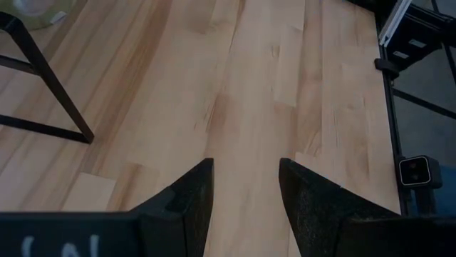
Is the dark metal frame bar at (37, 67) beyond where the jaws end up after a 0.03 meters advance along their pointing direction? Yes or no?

yes

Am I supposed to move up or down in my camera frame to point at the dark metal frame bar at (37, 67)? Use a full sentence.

Going by the hand-eye camera, the hand must shift toward the dark metal frame bar at (37, 67) up.

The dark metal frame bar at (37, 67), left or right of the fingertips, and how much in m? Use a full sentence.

The left-right offset of the dark metal frame bar at (37, 67) with respect to the end effector is 0.143 meters left.

